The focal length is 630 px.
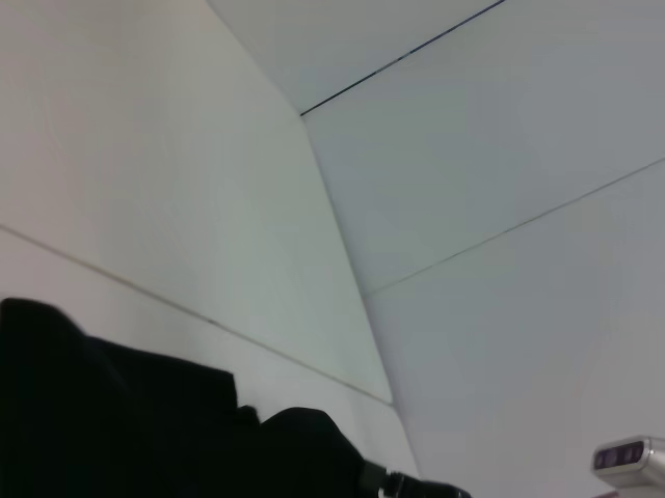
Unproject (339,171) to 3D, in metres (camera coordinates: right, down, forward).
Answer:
(0.024, -0.141, 1.101)

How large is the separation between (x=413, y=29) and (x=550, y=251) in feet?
1.459

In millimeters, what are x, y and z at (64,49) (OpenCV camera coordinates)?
(-209, -163, 513)

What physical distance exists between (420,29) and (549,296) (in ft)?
1.634

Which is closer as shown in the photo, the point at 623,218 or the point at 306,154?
the point at 623,218

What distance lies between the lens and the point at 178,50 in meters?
0.746

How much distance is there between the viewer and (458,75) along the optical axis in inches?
41.24

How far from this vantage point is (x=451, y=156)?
1.007 meters

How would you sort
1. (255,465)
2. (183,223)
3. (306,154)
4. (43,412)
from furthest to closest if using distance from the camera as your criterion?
(306,154) > (183,223) > (255,465) > (43,412)

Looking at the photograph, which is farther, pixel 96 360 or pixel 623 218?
pixel 623 218

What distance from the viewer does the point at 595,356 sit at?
0.810 meters

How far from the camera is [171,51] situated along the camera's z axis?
0.728 meters

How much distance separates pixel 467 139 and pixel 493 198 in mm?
116

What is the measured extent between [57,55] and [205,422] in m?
0.306

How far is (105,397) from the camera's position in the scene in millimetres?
354

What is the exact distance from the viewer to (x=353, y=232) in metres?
1.046

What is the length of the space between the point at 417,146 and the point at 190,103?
450mm

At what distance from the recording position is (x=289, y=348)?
65.3cm

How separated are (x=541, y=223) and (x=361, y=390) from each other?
13.95 inches

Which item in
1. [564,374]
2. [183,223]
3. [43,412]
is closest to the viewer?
[43,412]

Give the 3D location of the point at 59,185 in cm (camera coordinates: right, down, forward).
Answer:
(-17.8, -4.5, 42.8)

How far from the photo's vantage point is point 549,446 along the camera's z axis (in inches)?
31.54

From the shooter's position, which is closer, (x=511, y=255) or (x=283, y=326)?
(x=283, y=326)
